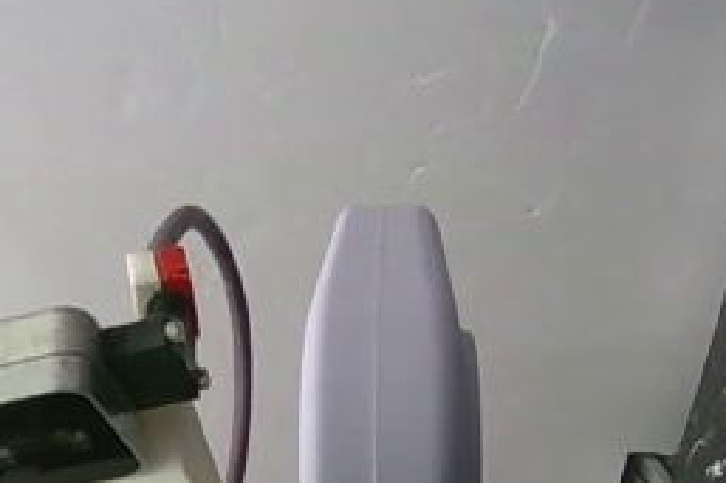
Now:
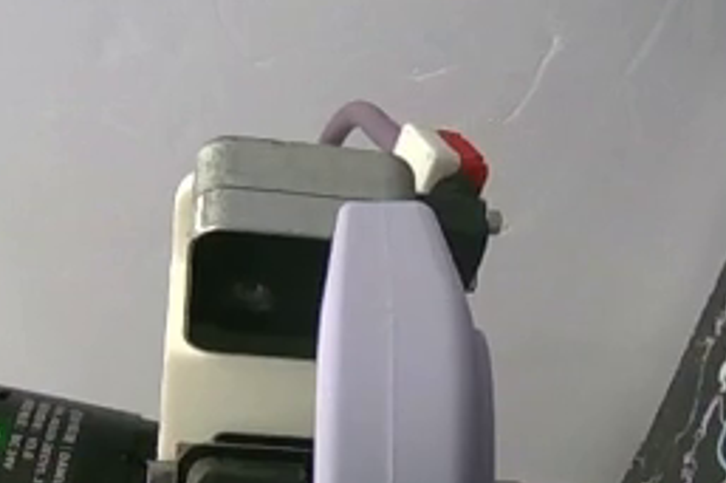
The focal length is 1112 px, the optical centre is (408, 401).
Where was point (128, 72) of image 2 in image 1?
[148, 120]
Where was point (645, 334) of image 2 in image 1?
[682, 293]
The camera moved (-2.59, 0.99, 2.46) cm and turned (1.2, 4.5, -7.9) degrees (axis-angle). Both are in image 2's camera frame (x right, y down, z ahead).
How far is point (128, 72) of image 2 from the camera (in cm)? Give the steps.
Same point in image 1: (148, 120)
Lens distortion: small
Without the rotation = (148, 120) rotated by (-1.2, -4.5, 7.9) degrees = (96, 100)
Disparity in x = 96 - 128 = -32 px
Pixels from centre = 96 - 408 = -312 px
Depth = (focal length × move right - pixels from centre × move ahead) / disparity = (1112 × (-2.59) - (-312) × 2.46) / (-32) = (-2880.08 - (-767.52)) / (-32) = -2112.56 / (-32) = 66.0 cm
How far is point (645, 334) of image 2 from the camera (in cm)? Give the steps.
Same point in image 1: (682, 293)
Lens distortion: small
Without the rotation = (682, 293) rotated by (-1.2, -4.5, 7.9) degrees = (601, 350)
Disparity in x = 601 - 645 = -44 px
Pixels from centre = 601 - 408 = 193 px
Depth = (focal length × move right - pixels from centre × move ahead) / disparity = (1112 × (-2.59) - 193 × 2.46) / (-44) = (-2880.08 - 474.78) / (-44) = -3354.86 / (-44) = 76.2 cm
